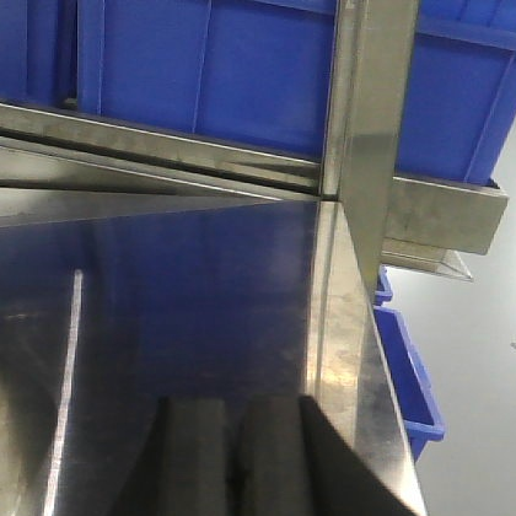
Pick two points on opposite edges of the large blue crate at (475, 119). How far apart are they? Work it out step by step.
Real size ≈ 15.9 cm
Edge pixels: (465, 182), (491, 28)
Size in pixels = √((491 − 465)² + (182 − 28)²) = 156 px
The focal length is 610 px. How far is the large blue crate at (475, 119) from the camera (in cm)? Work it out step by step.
Depth = focal length × real size ÷ size in pixels = 610 × 15.9 ÷ 156 = 62.2 cm
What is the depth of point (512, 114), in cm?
62.1
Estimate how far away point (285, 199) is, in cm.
60.8
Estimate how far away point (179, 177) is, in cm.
60.9
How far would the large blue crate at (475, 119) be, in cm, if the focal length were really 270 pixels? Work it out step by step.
Depth = focal length × real size ÷ size in pixels = 270 × 15.9 ÷ 156 = 27.5 cm
